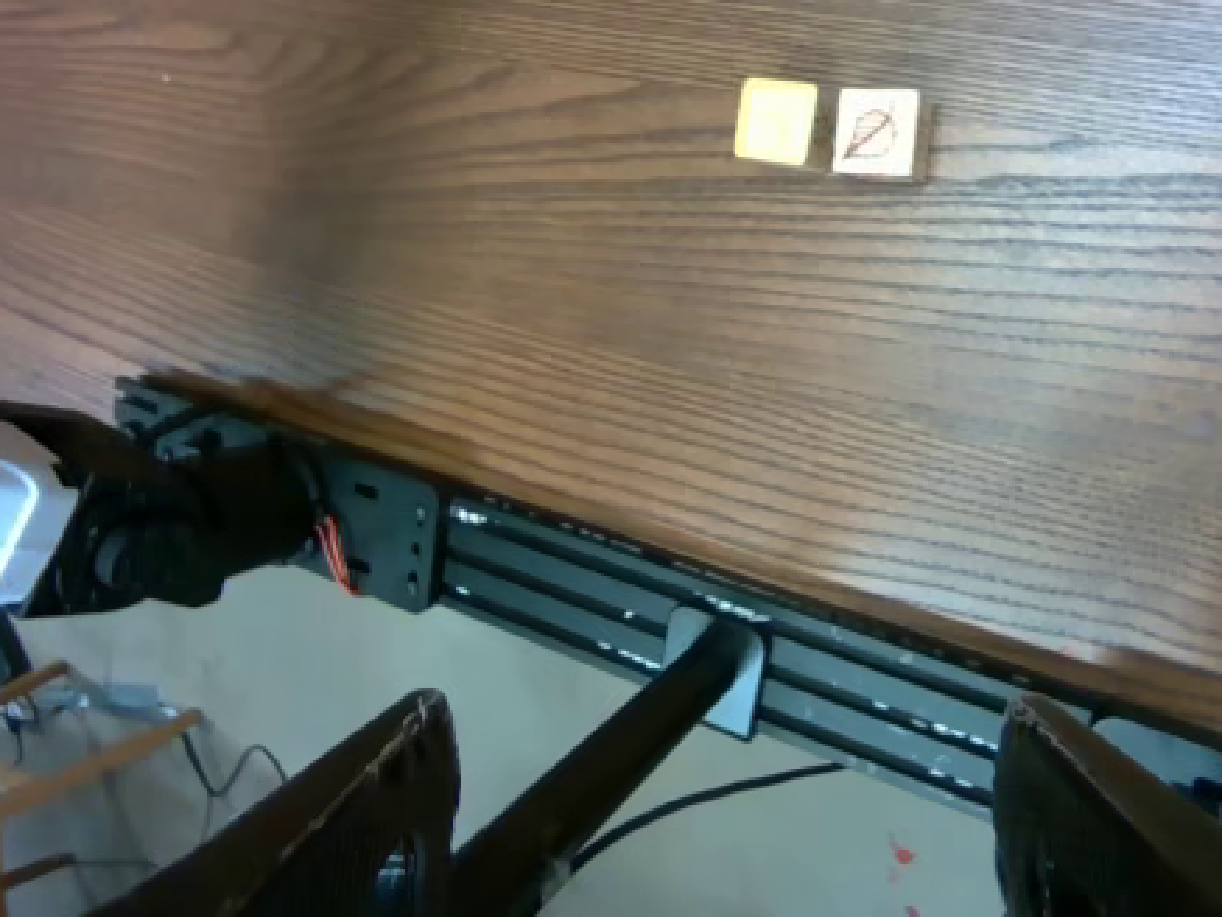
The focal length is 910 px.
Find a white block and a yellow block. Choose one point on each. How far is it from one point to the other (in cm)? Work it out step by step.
White block: pixel (882, 118), depth ≈ 33.0 cm
Yellow block: pixel (775, 121), depth ≈ 34.6 cm
Offset across the image ≈ 3.8 cm
Depth offset = 34.6 − 33.0 = 1.6 cm
Straight-line distance = √(offset across the image² + depth offset²) = √(3.8² + 1.6²) = 4.1 cm
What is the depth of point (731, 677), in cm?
38.0
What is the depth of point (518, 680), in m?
1.480
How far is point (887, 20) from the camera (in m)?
0.354
